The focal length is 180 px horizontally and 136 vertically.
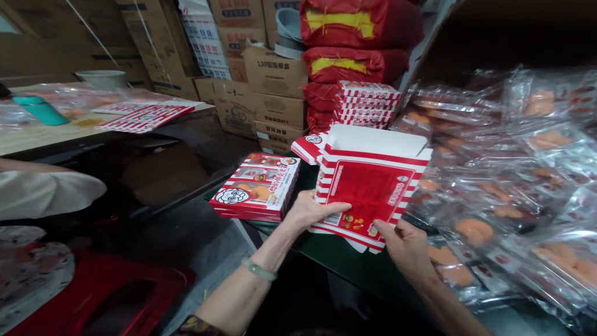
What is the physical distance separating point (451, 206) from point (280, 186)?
390 millimetres

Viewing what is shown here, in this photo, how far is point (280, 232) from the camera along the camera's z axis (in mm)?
273

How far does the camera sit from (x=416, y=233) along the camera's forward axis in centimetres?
23.0

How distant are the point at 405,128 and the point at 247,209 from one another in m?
0.565

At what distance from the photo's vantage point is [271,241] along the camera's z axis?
268mm

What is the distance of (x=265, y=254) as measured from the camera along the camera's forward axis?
0.846 ft

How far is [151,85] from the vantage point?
7.015ft

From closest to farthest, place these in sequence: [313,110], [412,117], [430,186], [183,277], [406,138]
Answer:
[406,138], [430,186], [412,117], [183,277], [313,110]

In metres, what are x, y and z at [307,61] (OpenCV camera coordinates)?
(0.054, -0.799, 1.078)

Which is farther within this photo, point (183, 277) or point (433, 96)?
point (183, 277)

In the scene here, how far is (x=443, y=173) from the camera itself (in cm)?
44.8

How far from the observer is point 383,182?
237 millimetres

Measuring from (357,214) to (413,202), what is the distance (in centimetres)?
22.8

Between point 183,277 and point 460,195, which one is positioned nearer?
point 460,195

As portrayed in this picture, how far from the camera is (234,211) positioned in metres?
0.349

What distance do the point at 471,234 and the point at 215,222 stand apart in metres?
1.337

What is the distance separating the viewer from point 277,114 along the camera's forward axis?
1.542 meters

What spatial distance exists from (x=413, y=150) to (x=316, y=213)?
0.180 m

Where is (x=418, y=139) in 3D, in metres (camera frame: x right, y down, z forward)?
(0.154, -0.049, 0.218)

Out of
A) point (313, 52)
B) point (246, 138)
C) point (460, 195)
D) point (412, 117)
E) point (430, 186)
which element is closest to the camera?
point (460, 195)

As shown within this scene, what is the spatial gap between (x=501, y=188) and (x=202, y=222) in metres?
1.478

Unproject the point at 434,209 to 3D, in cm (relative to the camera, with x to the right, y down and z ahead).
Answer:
(31.8, 12.9, 37.9)

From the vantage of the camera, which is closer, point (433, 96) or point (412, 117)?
point (433, 96)
